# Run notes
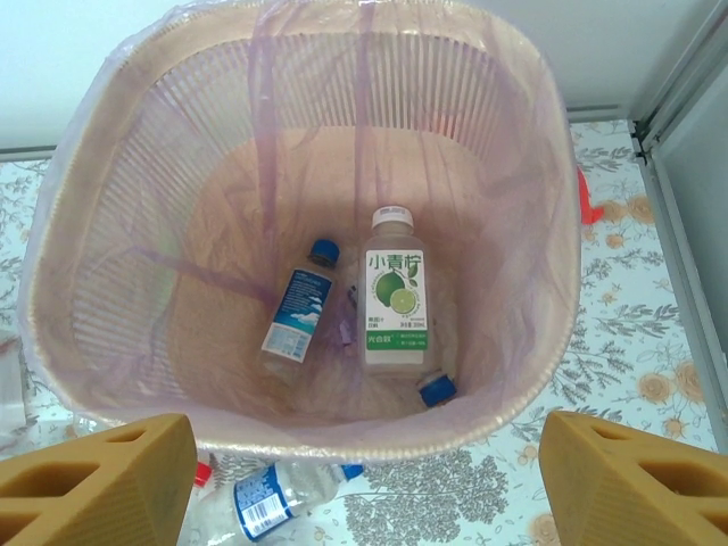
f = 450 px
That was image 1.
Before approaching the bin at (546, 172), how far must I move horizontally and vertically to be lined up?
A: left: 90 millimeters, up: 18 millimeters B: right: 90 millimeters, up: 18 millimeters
B
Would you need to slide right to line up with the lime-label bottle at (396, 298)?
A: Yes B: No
A
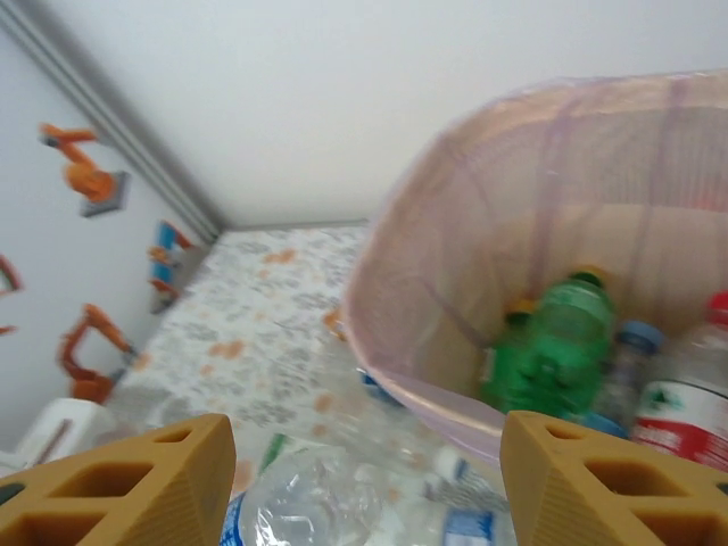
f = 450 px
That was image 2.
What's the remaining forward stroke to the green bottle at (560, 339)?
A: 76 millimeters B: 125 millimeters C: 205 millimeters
C
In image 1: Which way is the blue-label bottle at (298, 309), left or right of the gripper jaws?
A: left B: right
A
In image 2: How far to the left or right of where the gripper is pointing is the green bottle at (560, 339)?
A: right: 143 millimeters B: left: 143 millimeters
A
